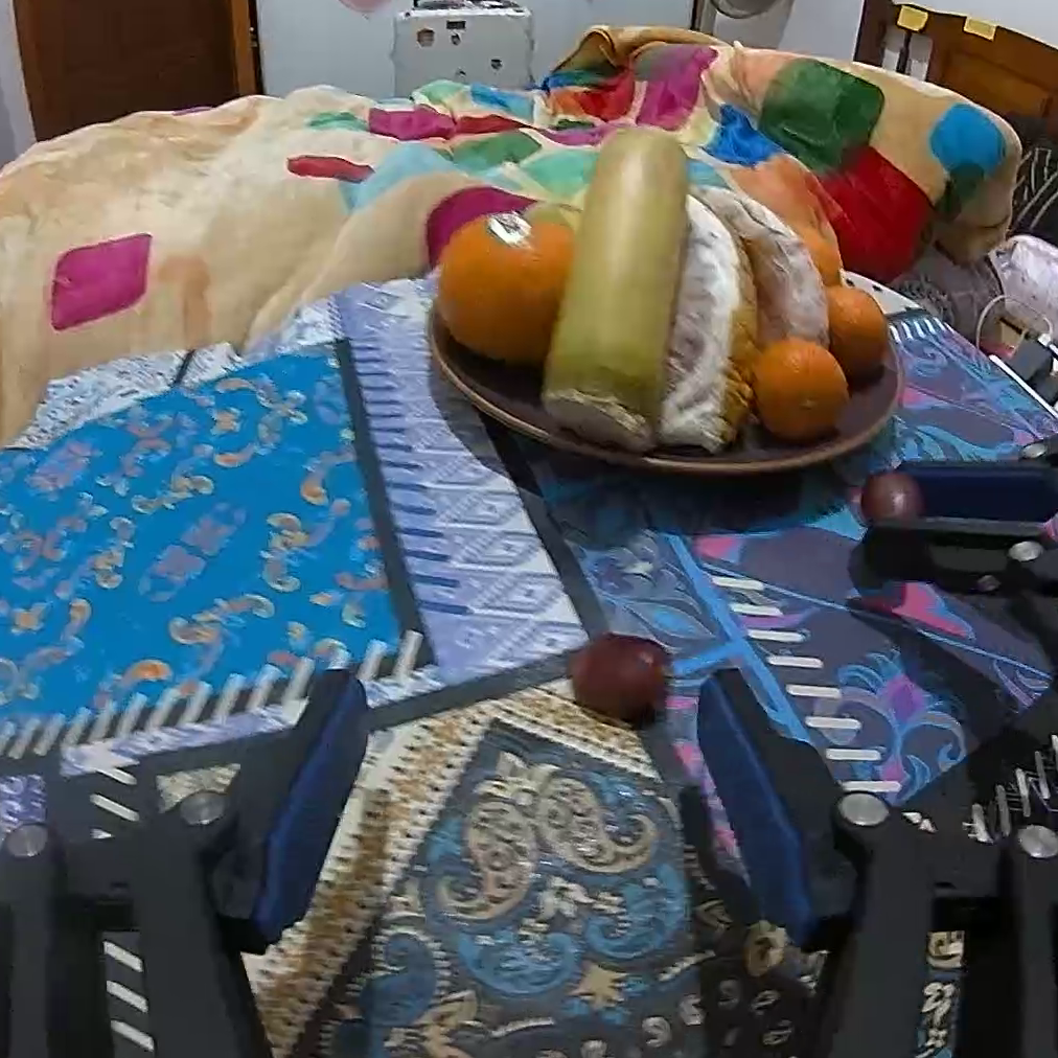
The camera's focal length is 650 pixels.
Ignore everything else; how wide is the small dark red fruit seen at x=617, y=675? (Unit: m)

0.024 m

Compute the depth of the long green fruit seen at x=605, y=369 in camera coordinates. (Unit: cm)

16.9 cm

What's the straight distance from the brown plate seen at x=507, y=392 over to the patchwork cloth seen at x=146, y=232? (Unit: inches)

15.9 in

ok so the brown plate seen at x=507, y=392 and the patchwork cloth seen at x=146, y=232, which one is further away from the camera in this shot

The patchwork cloth

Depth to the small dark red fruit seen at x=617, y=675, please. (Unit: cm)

14.6 cm

